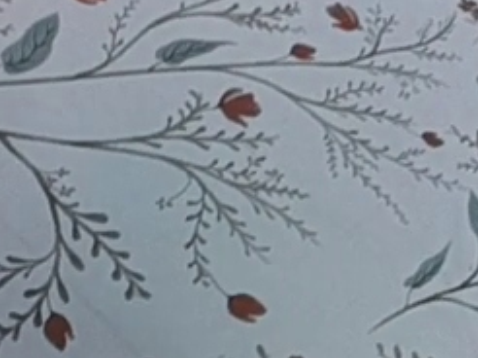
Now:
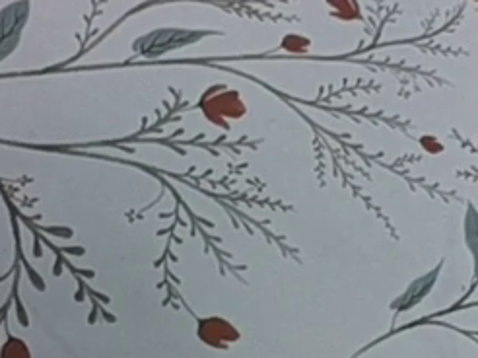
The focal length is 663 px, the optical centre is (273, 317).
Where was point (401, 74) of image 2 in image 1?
[400, 78]
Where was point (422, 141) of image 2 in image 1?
[424, 136]
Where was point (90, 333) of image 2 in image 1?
[127, 309]
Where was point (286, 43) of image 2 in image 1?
[295, 51]
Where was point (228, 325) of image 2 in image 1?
[255, 301]
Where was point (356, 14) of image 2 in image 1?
[356, 25]
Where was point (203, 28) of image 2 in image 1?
[218, 39]
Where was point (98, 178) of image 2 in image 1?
[129, 170]
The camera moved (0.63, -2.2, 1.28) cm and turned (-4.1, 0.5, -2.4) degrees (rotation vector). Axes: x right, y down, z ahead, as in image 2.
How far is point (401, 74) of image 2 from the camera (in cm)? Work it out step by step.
Same point in image 1: (400, 78)
Lens distortion: too large to triangulate
Estimated depth ≈ 23.8 cm
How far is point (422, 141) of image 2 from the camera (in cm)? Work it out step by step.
Same point in image 1: (424, 136)
Lens distortion: too large to triangulate
Estimated depth ≈ 23.4 cm
